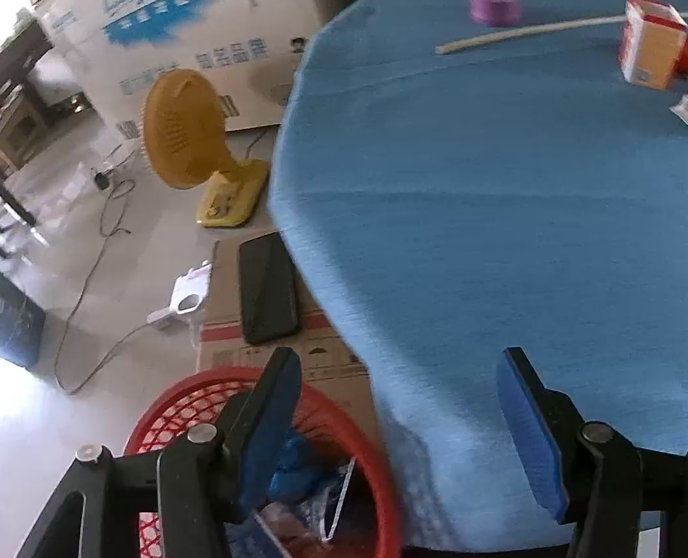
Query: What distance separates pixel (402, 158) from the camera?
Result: 29.5 centimeters
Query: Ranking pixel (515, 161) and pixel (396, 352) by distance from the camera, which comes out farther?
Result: pixel (515, 161)
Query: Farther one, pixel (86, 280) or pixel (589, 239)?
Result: pixel (86, 280)
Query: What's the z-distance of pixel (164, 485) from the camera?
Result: 7.0 centimeters
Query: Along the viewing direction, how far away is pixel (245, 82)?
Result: 111.5 centimeters
